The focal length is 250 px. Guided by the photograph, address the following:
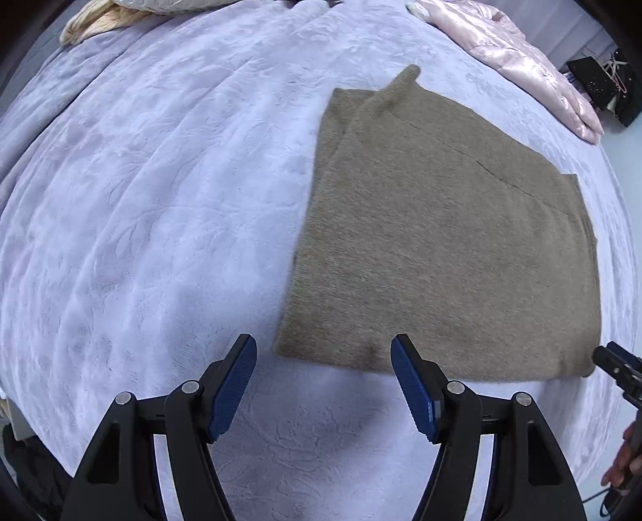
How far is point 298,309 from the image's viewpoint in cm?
17.2

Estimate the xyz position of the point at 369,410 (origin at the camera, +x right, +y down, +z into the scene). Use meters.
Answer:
(0.038, 0.100, 0.161)

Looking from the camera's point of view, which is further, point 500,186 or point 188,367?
point 500,186

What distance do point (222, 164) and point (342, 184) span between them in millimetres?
106

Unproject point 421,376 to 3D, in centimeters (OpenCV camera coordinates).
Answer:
(3.7, 3.7, 7.9)

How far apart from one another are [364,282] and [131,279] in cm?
19.3

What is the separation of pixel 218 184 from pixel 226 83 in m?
0.153

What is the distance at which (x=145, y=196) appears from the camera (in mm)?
180

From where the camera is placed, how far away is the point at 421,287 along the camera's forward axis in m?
0.181

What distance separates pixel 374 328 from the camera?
172 millimetres

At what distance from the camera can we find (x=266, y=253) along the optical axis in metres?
0.179

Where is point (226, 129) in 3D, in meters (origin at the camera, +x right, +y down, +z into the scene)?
(-0.088, -0.140, 0.196)

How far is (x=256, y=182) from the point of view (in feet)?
0.618

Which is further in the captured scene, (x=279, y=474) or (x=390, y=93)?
(x=390, y=93)

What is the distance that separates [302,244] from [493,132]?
0.975ft

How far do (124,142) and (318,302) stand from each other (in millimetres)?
290

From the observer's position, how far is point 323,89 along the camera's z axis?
212 mm

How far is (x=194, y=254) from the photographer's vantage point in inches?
6.87

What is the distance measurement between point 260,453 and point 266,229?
172mm

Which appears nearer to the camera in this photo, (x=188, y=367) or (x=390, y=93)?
(x=188, y=367)

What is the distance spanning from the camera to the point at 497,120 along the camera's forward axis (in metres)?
0.233
